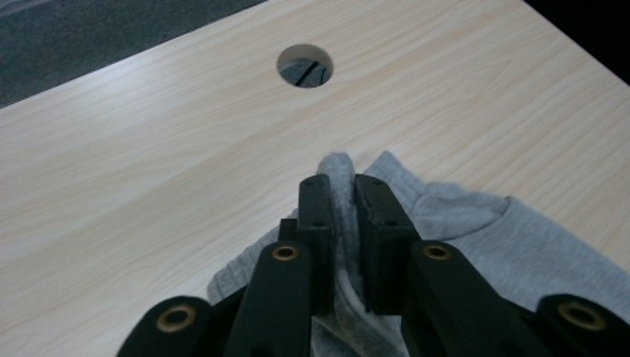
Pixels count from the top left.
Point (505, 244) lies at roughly 9 in from the camera.
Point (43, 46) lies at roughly 45 in from the camera.
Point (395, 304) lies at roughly 3 in from the camera.
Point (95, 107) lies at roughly 10 in from the camera.
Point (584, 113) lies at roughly 12 in from the camera.
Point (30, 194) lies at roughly 9 in from the camera.
